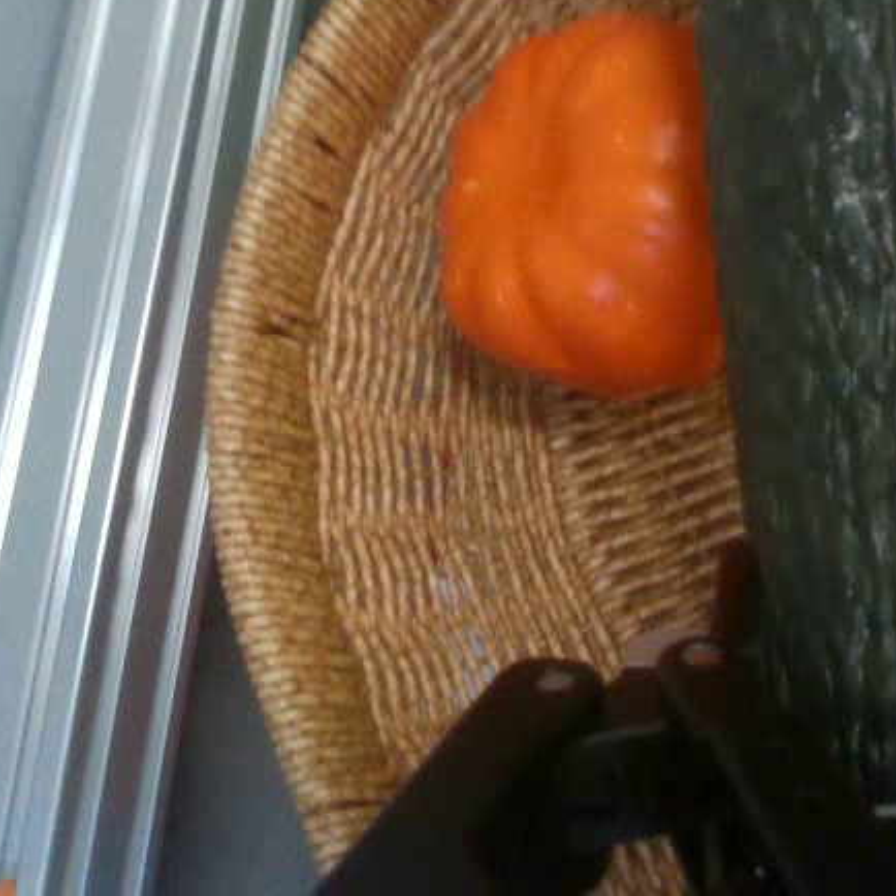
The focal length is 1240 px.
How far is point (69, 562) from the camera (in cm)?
31.8
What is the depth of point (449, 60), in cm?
29.3
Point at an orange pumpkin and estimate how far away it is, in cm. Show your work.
Location: (579, 205)
Opposite edges: (557, 32), (588, 394)
Size in the image = sqrt((588 - 557)**2 + (394 - 32)**2) = 363 px
Actual size ~ 7.7 cm
Depth = focal length * actual size / size in the image = 1240 * 7.7 / 363 = 26.3 cm
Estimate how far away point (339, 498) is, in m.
0.288
